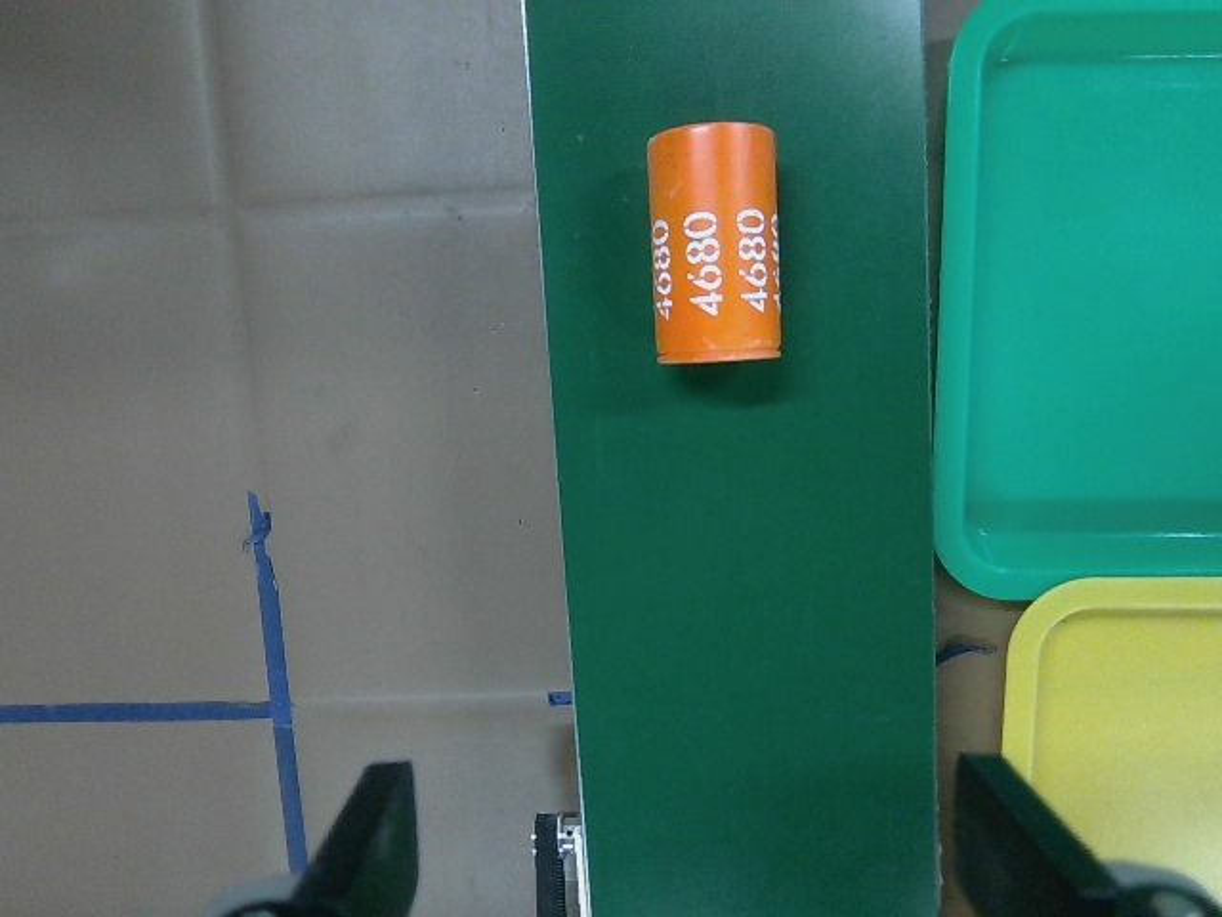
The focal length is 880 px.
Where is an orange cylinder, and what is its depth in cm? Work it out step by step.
Location: (715, 239)
Edge pixels: (710, 123), (719, 359)
Size in pixels = √((719 - 710)² + (359 - 123)²) = 236 px
True size ≈ 7.9 cm
Distance = focal length × true size / size in pixels = 880 × 7.9 / 236 = 29.5 cm
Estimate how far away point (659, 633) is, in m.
0.362
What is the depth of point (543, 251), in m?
0.341
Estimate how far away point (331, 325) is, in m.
0.422
